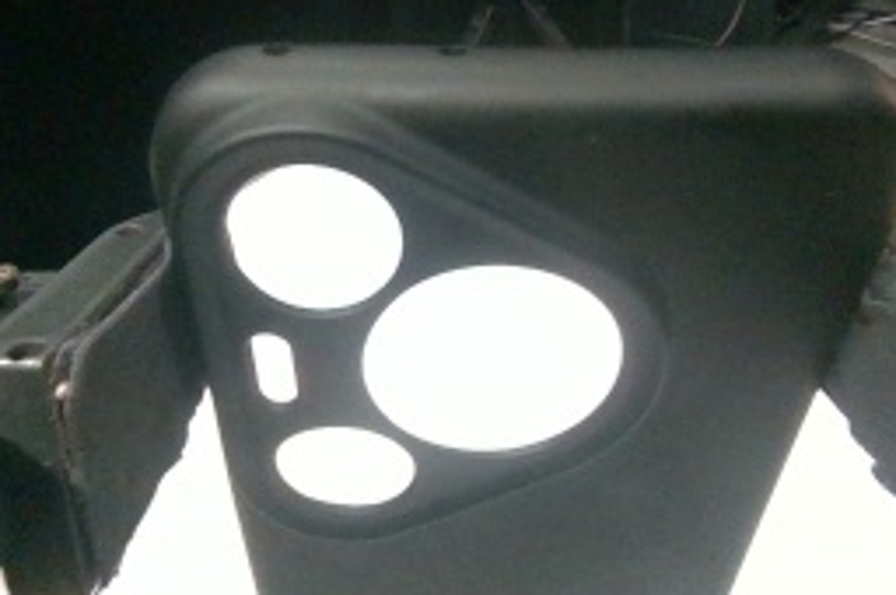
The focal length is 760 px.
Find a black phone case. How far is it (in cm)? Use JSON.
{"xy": [533, 369], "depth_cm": 8.3}
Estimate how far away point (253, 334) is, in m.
0.082
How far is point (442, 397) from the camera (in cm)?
8.5
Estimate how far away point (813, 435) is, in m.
0.324
